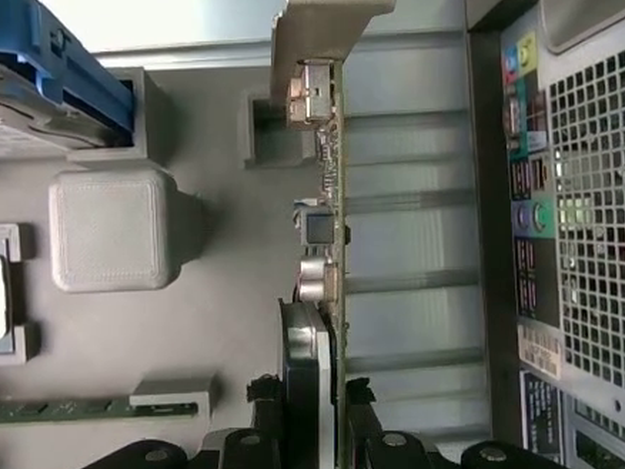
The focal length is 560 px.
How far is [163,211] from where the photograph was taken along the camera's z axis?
131 millimetres

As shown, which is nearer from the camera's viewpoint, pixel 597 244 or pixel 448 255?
pixel 597 244

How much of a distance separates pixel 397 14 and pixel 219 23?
88 millimetres

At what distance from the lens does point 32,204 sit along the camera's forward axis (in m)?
0.26

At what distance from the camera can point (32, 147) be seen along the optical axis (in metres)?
0.22

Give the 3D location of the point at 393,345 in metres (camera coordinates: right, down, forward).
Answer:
(0.040, 0.055, 0.283)

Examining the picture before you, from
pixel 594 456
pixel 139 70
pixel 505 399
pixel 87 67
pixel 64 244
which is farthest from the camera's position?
pixel 505 399

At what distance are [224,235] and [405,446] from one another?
0.18 metres

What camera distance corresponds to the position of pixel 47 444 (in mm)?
267

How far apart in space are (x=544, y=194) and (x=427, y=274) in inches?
2.77

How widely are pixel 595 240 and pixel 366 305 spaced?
0.369 feet

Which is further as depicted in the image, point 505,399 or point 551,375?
point 505,399

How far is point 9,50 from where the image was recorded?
0.12m

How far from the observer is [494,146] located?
0.27 m

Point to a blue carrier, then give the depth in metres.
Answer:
[39, 37], 0.125 metres

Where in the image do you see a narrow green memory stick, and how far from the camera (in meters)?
[39,409], 0.251 meters

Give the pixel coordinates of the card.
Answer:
(328, 237)

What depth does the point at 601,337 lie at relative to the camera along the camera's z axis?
8.10 inches

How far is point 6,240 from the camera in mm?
251

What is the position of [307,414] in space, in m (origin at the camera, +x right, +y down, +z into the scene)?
(-0.001, 0.044, 0.139)
